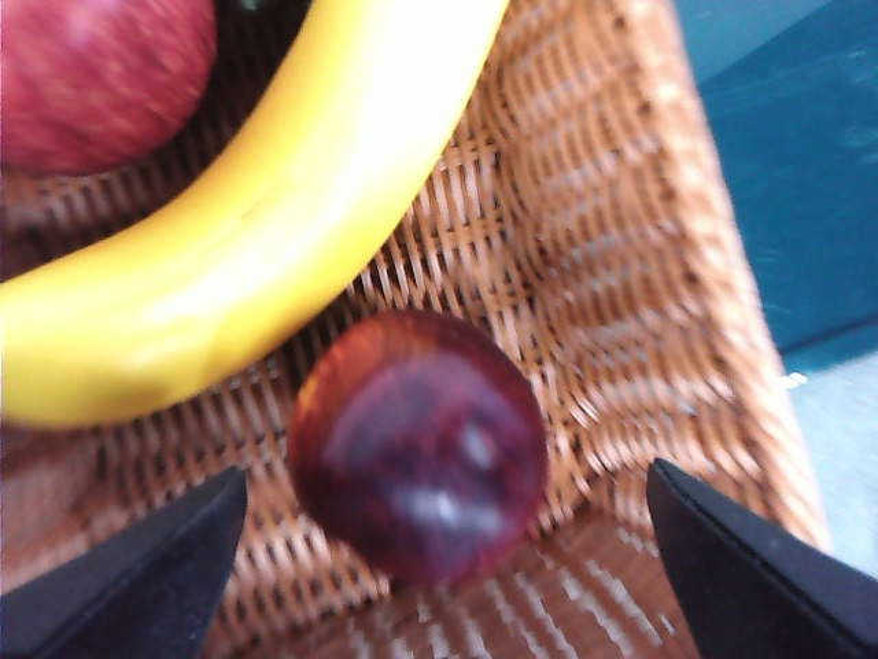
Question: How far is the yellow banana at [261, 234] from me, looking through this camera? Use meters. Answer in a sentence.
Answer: The yellow banana at [261, 234] appears at a camera distance of 0.136 m.

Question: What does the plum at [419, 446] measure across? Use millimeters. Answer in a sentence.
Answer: The real width of the plum at [419, 446] is roughly 56 mm.

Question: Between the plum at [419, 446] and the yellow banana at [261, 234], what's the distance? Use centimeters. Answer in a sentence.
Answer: Measured point to point, the plum at [419, 446] and the yellow banana at [261, 234] are 5.8 cm apart.

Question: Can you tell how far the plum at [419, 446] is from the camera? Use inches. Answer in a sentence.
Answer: Seen from the camera, the plum at [419, 446] lies at a depth of 4.8 in.

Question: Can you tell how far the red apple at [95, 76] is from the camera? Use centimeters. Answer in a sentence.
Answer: The distance between the lens and the red apple at [95, 76] is 11.6 cm.

